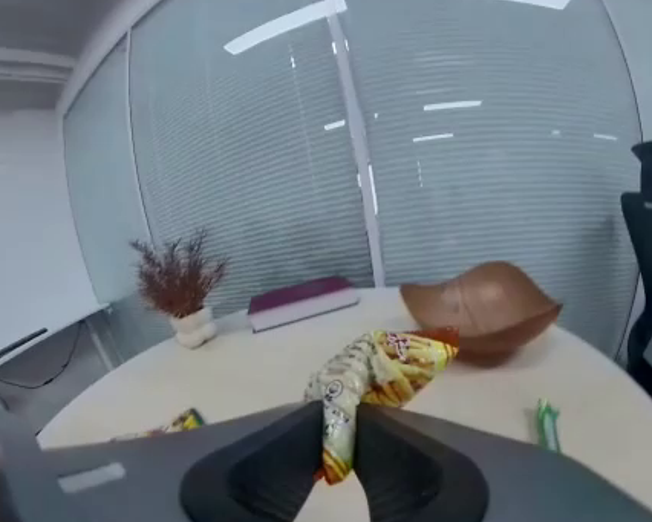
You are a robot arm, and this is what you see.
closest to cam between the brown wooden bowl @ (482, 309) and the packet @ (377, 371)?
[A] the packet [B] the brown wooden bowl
A

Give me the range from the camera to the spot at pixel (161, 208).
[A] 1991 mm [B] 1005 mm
B

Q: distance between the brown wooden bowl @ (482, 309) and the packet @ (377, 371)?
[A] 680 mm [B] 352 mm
B

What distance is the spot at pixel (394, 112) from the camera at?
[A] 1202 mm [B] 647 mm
B

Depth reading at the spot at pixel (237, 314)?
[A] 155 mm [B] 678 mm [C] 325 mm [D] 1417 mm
B

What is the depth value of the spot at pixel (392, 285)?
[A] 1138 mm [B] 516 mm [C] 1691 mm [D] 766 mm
D

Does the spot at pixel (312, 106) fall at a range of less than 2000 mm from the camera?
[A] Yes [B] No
A

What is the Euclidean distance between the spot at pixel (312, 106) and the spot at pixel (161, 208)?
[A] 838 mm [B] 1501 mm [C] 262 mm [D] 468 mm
A

